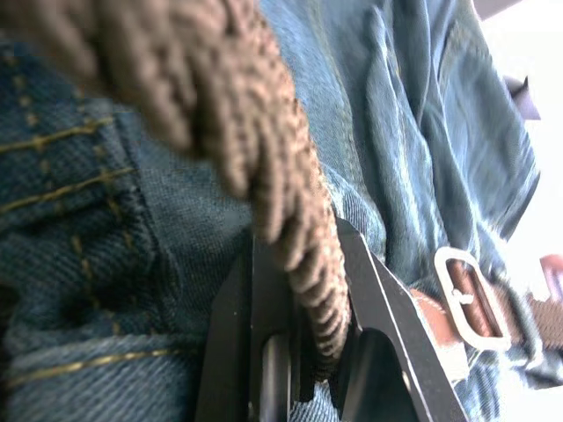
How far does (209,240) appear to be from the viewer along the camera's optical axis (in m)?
0.082

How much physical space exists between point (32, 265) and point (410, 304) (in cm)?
6.8

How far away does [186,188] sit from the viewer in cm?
8.3

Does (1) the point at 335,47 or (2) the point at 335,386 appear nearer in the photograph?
(2) the point at 335,386

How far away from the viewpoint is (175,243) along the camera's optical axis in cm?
7.7

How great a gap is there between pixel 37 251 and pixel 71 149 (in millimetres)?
20

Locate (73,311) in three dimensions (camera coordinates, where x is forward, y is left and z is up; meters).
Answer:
(0.063, 0.038, -0.019)

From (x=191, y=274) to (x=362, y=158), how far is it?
0.085 m

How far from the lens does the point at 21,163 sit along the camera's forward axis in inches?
2.45

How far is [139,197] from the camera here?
2.81 inches

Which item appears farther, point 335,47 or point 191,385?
point 335,47

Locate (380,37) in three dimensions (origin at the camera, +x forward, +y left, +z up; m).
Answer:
(0.171, -0.049, 0.085)

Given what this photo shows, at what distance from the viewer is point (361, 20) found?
172 millimetres

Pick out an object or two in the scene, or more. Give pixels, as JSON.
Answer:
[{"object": "silver buckle", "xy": [465, 294]}]

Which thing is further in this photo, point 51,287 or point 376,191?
point 376,191

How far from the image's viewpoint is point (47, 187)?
0.064 meters

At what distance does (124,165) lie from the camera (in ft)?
0.231

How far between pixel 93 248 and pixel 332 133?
3.51 inches
